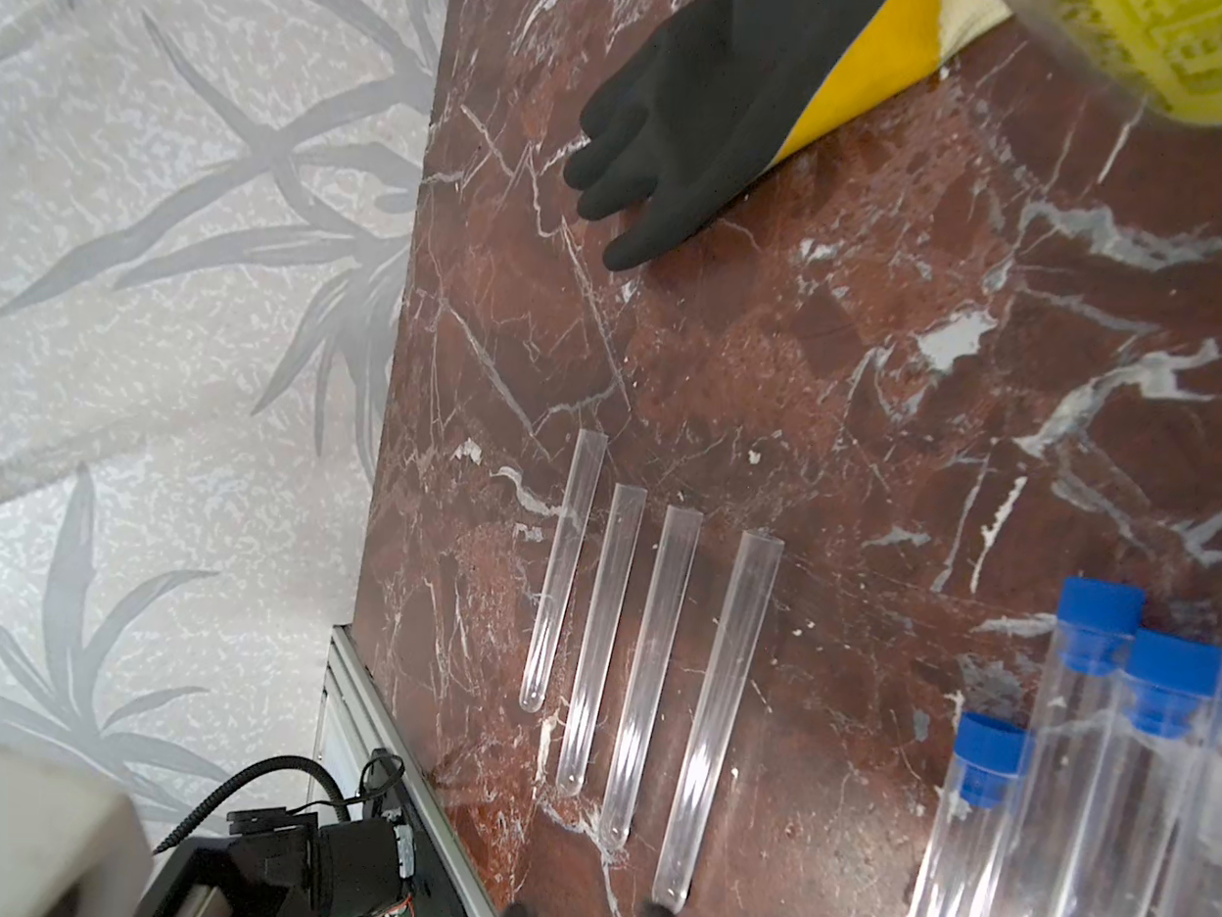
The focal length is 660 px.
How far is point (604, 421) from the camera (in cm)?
34.0
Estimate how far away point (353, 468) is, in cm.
70.9
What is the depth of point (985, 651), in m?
0.183
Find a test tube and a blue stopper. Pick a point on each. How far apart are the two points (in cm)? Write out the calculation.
Test tube: pixel (587, 458), depth: about 34.5 cm
Blue stopper: pixel (1174, 669), depth: about 14.0 cm
Difference across the image: about 14.1 cm
Depth difference = 34.5 - 14.0 = 20.5 cm
Distance = sqrt(difference across the image^2 + depth difference^2) = sqrt(14.1^2 + 20.5^2) = 24.9 cm
